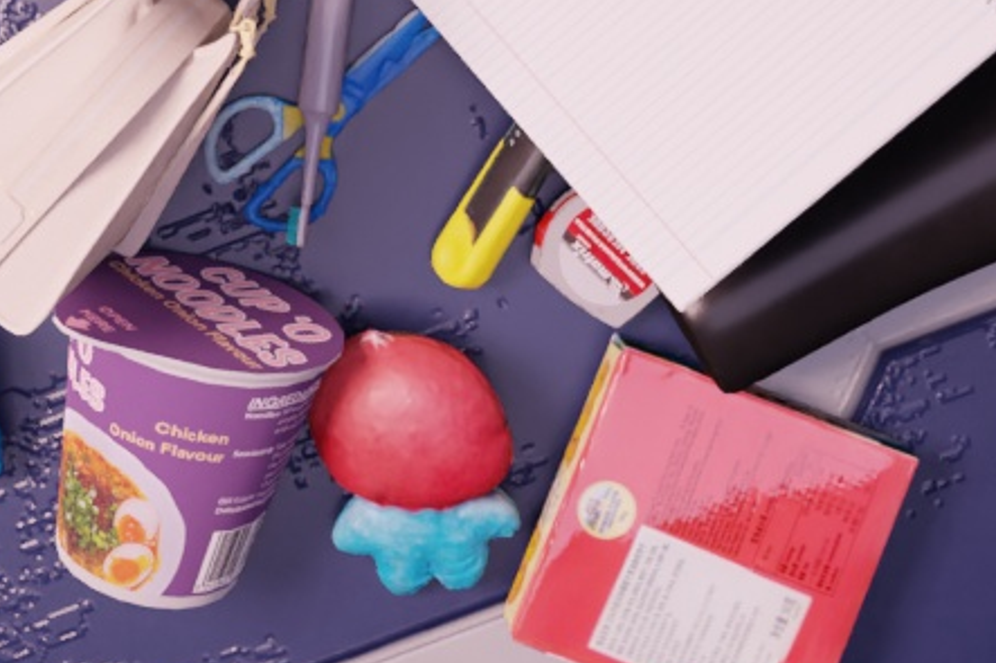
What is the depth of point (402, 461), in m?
0.894
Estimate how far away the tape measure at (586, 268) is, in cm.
93.5
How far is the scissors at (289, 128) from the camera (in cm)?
93.7
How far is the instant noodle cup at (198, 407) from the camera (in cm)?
89.4
